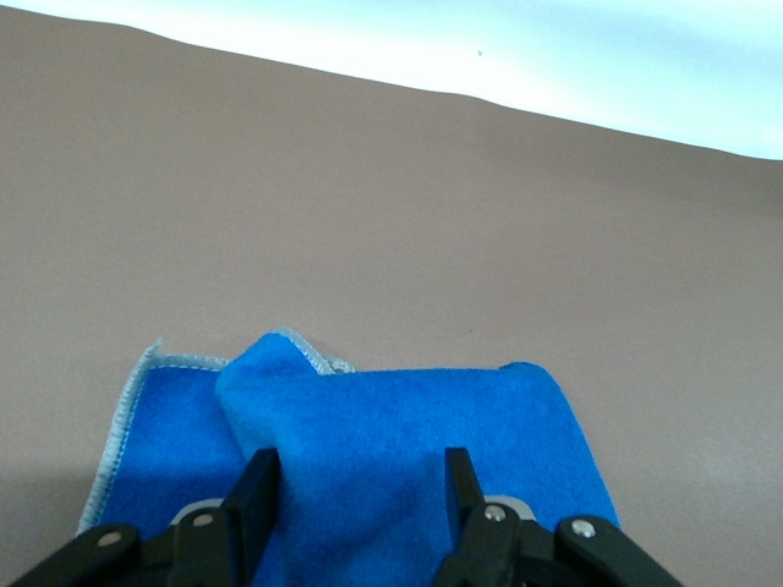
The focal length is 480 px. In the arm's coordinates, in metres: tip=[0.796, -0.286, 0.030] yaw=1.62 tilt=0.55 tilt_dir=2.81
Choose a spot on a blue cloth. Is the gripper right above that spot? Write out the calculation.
Blue cloth: pixel (360, 439)
Going straight down, the gripper lands at: (363, 467)
Offset right in the picture ≈ -0.003 m
Offset up in the picture ≈ 0.008 m
Picture right, in the arm's axes = (cos(yaw), sin(yaw)) = (cos(1.62), sin(1.62)) = (-0.049, 0.999)
Picture up, in the arm's axes = (-sin(yaw), cos(yaw)) = (-0.999, -0.049)
Move = offset right × picture right + offset up × picture up = -0.003 × (-0.049, 0.999) + 0.008 × (-0.999, -0.049) = (-0.008, -0.003) m
Target = tip + move = (0.796, -0.286) + (-0.008, -0.003) = (0.788, -0.289) m
Distance to move = √((-0.008)² + (-0.003)²) = 0.009 m
Lined up (within 0.02 m)? 0.009 < 0.02, so yes
